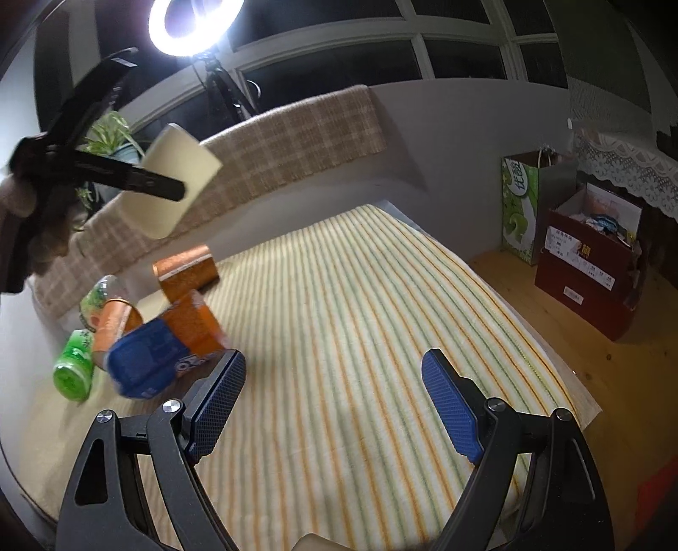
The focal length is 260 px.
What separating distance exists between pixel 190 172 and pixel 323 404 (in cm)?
20.8

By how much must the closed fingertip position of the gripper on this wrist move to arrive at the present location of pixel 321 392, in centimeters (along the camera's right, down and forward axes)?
(-1.0, 3.8, 3.6)

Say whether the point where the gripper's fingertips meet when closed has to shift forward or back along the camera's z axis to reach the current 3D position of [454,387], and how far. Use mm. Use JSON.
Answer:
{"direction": "back", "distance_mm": 48}

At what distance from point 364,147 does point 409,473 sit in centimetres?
43.0

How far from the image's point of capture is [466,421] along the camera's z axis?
67 millimetres

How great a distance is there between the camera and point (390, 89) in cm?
34.7

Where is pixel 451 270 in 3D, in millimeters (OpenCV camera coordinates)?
(106, -10, 220)

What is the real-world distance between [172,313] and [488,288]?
26.2 cm

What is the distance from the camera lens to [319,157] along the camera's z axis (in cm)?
39.1

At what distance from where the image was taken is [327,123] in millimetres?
361

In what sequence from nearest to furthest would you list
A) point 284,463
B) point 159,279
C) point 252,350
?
point 284,463 → point 252,350 → point 159,279

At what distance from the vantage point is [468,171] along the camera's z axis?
463 millimetres

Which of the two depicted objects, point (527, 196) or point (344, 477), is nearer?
point (344, 477)

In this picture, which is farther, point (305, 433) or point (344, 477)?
point (305, 433)

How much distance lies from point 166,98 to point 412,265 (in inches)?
48.00

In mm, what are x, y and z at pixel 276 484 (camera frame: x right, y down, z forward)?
(-34, 120, 117)

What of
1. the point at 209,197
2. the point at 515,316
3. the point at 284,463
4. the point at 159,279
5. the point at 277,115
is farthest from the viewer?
the point at 209,197

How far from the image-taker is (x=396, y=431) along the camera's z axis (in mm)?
129

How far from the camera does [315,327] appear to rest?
8.61 inches

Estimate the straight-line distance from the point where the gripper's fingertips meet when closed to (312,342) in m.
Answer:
0.08

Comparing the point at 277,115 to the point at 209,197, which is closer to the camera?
the point at 277,115

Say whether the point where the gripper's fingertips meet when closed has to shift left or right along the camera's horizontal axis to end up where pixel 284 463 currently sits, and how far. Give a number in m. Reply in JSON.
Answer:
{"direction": "left", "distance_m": 0.031}

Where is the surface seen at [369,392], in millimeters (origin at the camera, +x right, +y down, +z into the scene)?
(22, 71, 156)

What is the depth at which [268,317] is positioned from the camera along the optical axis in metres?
0.25

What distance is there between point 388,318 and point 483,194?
0.48m

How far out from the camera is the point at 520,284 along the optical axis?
0.48 metres

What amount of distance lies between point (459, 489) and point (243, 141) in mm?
464
